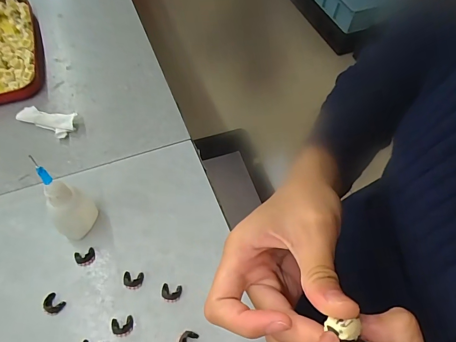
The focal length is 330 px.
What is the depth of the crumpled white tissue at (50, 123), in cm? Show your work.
Opposite edges: (15, 117), (74, 127)
Real size ≈ 6.6 cm
Apparent size = sqrt((74 - 15)^2 + (127 - 117)^2) = 60 px
Depth = focal length * real size / apparent size = 330 * 6.6 / 60 = 36.3 cm
